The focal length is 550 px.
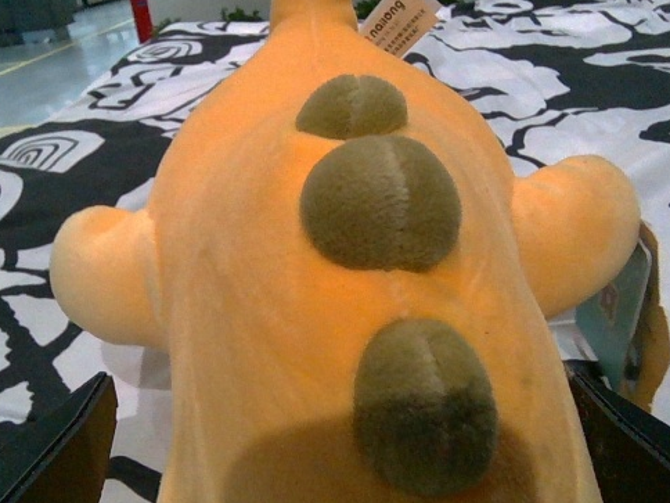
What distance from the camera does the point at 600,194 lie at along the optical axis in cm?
14.5

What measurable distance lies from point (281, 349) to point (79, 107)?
2.338 ft

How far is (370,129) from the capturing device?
84mm

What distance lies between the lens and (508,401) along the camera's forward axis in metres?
0.073

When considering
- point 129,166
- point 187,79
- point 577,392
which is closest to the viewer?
point 577,392

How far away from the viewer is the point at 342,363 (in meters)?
0.069

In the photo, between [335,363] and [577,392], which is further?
[577,392]

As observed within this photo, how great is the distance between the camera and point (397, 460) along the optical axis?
2.54 inches

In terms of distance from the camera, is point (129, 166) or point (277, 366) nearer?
point (277, 366)

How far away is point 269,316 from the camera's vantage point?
75 mm

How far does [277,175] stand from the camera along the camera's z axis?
0.276 ft

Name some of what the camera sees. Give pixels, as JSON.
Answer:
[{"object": "paper tag", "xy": [403, 17]}]

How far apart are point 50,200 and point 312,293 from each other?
14.82 inches

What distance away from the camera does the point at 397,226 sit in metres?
0.072

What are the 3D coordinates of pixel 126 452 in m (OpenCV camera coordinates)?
(-0.071, 0.069, 0.180)

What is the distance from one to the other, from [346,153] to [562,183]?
90 mm

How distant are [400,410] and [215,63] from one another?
84.2 cm

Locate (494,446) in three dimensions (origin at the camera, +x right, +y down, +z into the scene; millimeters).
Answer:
(19, 24, 68)
